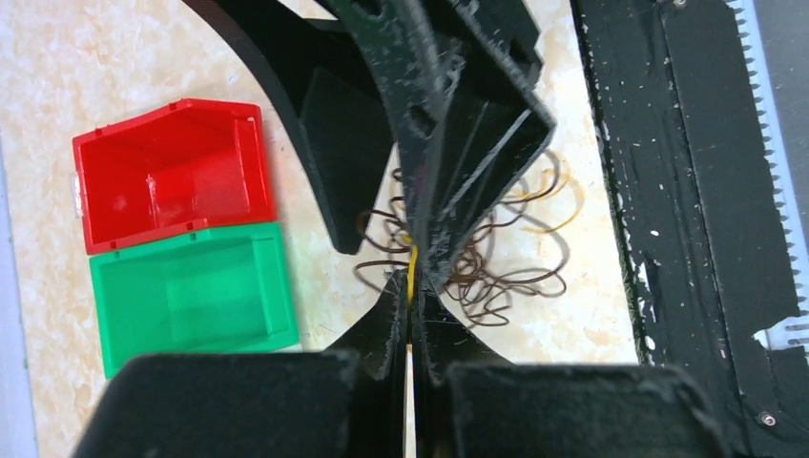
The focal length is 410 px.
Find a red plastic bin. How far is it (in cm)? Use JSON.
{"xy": [173, 169], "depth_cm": 46.8}
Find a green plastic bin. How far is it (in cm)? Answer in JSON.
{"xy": [192, 288], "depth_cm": 46.0}
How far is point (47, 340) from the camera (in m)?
0.512
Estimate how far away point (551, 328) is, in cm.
37.5
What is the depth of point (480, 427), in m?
0.030
